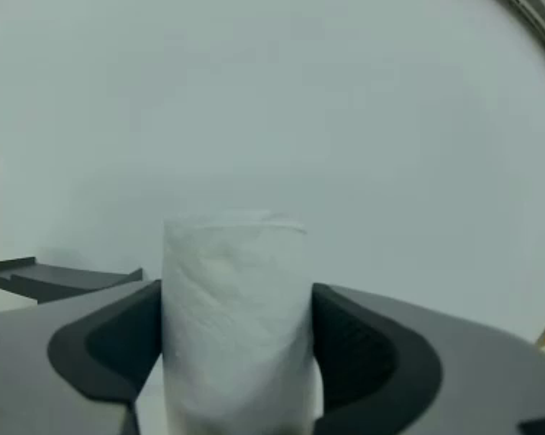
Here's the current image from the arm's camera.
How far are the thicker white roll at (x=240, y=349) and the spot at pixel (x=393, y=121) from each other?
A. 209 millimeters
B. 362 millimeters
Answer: B
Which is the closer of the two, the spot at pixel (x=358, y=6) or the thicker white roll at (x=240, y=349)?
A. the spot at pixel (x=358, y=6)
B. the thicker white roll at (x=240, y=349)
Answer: B
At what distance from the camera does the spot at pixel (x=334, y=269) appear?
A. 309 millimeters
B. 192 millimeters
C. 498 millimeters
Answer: A
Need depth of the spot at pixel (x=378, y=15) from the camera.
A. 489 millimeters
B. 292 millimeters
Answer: B
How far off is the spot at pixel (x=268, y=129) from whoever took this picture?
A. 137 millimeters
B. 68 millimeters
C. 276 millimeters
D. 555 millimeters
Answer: C
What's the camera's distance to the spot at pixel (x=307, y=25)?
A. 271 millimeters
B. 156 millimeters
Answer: A
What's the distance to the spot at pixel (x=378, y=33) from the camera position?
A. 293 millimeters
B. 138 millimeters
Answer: A
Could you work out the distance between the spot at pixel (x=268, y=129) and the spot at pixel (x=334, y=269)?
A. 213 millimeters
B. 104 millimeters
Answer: A
